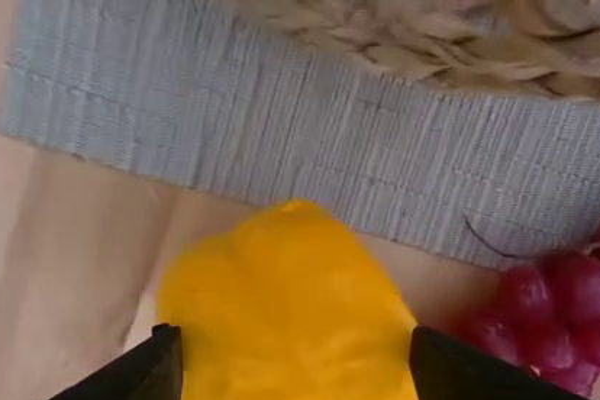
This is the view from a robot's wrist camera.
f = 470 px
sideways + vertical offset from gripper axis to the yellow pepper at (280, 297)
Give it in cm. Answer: 0.6 cm to the left; 1.0 cm up
